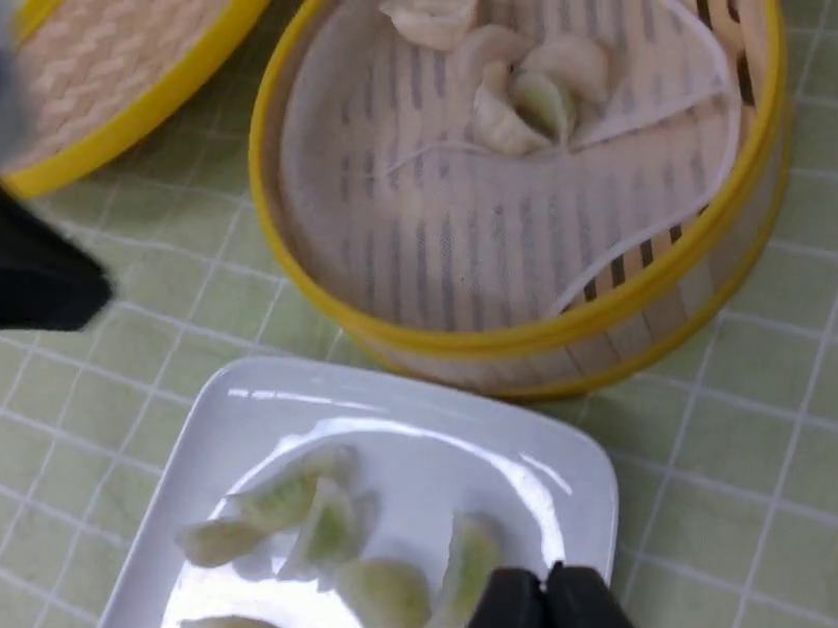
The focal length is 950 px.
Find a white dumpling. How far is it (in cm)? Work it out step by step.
Location: (381, 583)
Edge pixels: (362, 627), (426, 580)
Apparent size = √((426 - 362)² + (627 - 580)²) = 79 px
Actual size ≈ 3.5 cm
Depth = focal length × actual size / apparent size = 950 × 3.5 / 79 = 42.1 cm
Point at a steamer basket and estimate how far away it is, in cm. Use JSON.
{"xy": [549, 358], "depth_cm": 41.1}
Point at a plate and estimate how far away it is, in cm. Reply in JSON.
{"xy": [456, 450], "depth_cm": 45.1}
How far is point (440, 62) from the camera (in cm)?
50.4
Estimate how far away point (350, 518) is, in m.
0.452
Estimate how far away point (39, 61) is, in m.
0.635
